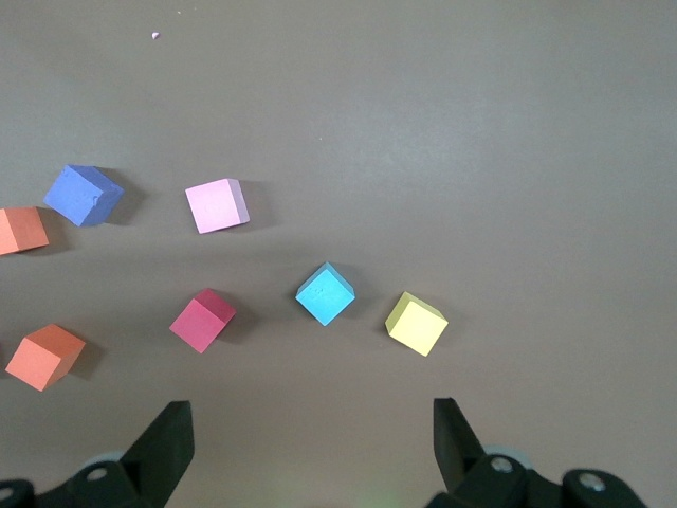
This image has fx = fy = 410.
- TCP approach distance the pink block at (217, 201): 40 cm.
- fingers to the yellow block at (415, 323) forward along the tool axis: 40 cm.
- fingertips to the red-pink block at (207, 312): 45 cm.
- the yellow block at (415, 323) offset left or right of the gripper: 12 cm to the right.
- the pink block at (217, 201) side-to-side offset from the fingertips: 15 cm to the left.
